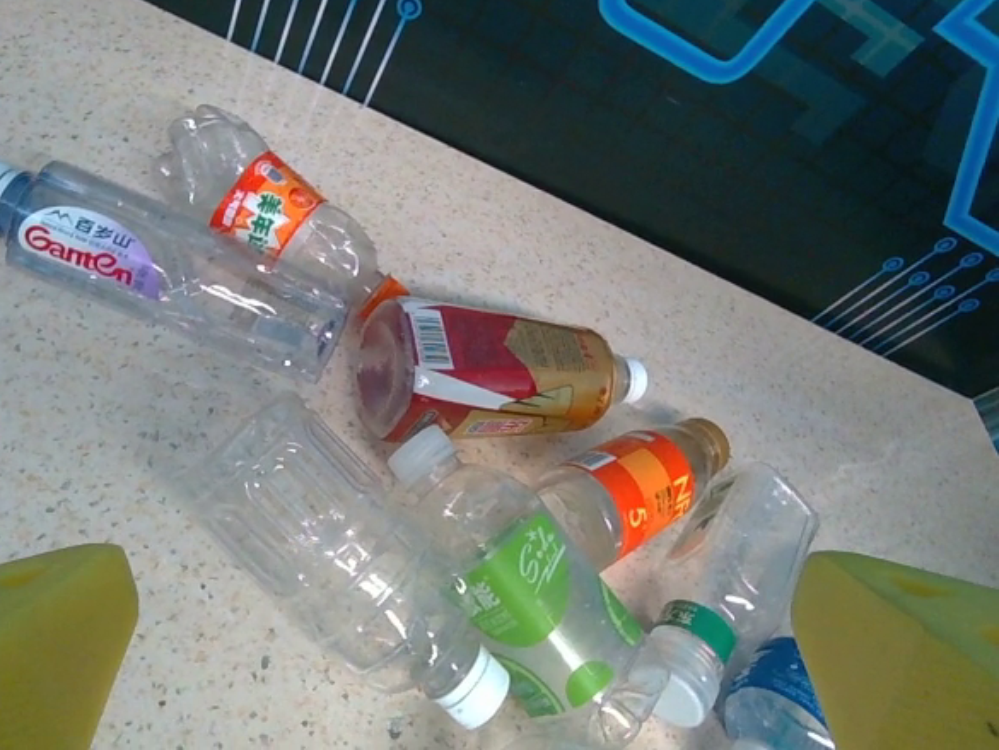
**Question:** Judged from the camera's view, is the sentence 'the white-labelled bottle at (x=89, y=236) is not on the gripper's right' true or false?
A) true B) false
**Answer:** A

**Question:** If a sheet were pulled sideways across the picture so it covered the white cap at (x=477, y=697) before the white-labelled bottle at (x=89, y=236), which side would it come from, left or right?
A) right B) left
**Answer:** A

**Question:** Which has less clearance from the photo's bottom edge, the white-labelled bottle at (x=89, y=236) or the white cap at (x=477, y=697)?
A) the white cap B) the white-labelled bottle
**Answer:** A

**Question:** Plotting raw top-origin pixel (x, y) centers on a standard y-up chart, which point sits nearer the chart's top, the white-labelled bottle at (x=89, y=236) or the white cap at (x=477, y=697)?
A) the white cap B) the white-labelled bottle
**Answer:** A

